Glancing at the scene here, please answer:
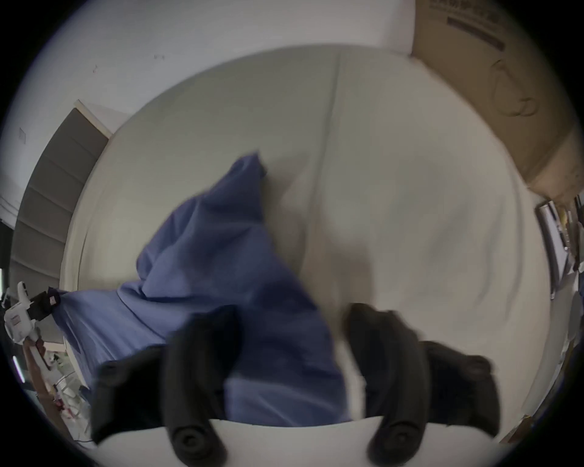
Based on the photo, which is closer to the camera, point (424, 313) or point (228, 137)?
point (424, 313)

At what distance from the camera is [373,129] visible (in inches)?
5.80

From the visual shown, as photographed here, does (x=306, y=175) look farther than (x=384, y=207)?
Yes

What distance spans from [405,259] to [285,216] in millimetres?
94

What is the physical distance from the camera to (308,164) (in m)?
0.14

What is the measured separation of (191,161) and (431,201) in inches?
10.04

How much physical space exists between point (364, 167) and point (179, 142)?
0.825ft

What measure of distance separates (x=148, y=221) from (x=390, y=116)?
310 mm

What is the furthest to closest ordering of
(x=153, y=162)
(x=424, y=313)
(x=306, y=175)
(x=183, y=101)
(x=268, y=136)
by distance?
1. (x=183, y=101)
2. (x=153, y=162)
3. (x=268, y=136)
4. (x=306, y=175)
5. (x=424, y=313)

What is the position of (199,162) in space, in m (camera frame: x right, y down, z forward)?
(-0.105, -0.082, 0.171)

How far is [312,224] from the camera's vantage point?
0.407 ft

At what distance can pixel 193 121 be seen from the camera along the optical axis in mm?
215

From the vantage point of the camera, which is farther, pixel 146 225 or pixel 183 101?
pixel 183 101

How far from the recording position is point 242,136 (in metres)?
0.17

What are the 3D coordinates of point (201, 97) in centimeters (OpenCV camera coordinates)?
(-18.7, -28.2, 25.3)

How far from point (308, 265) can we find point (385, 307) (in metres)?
0.06

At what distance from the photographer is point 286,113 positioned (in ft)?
0.57

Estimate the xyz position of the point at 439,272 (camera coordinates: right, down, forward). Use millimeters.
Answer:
(109, 29, 96)

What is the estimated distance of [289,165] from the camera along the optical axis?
14.5 cm

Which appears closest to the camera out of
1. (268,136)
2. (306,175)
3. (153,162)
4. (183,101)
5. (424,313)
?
(424,313)

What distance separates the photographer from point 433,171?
122 mm

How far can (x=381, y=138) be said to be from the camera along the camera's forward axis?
14.2 cm

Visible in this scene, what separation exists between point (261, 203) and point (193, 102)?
1.089 ft
